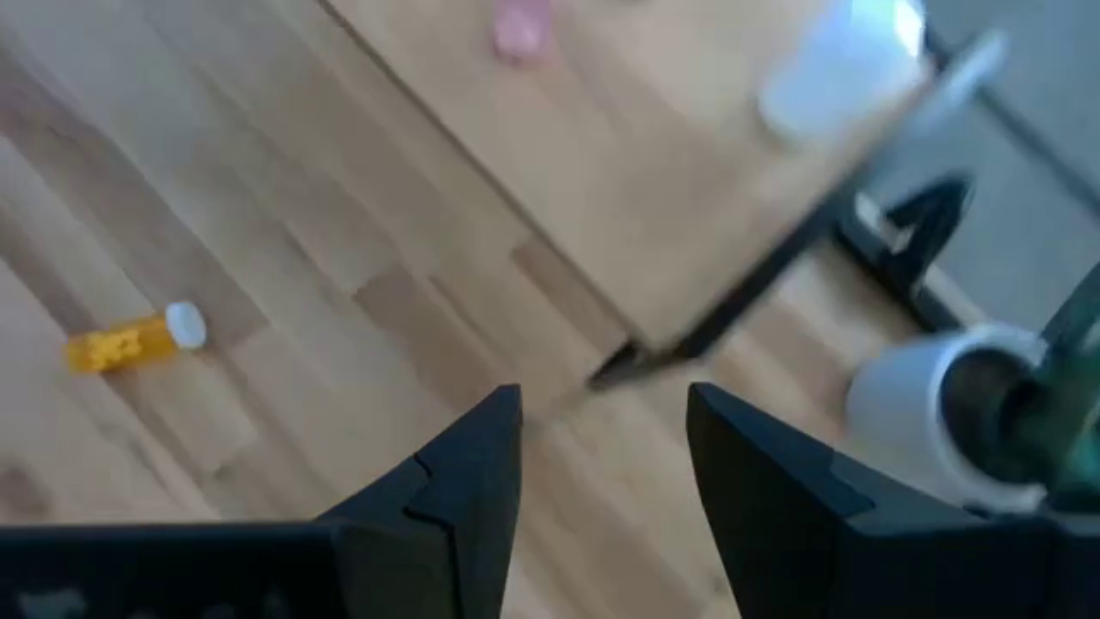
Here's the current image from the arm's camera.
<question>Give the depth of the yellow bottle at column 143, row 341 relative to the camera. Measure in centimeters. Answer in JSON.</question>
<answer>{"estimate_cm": 31.4}</answer>
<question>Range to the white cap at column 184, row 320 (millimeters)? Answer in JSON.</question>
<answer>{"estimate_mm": 311}</answer>
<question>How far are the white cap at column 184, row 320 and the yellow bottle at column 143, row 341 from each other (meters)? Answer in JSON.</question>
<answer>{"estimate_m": 0.028}</answer>
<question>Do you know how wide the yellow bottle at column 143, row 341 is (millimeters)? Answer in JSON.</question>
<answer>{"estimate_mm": 24}</answer>
